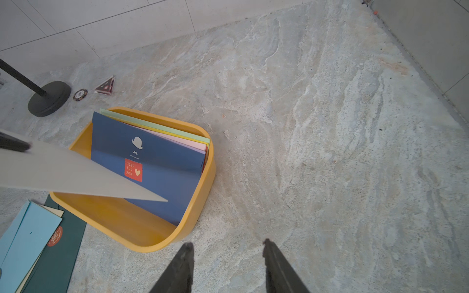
**How far forward until the jaws are level with the green envelope at (51, 274)? Reply in plain English.**
Around 8.7 cm to go.

**Is the gripper to the left of the green envelope at (51, 274) in the image? (Y/N)**
N

**Measure how far the green envelope at (51, 274) sits above or below the gripper's centerline in the wrist view. Reply in plain English.**
Jog 18.2 cm down.

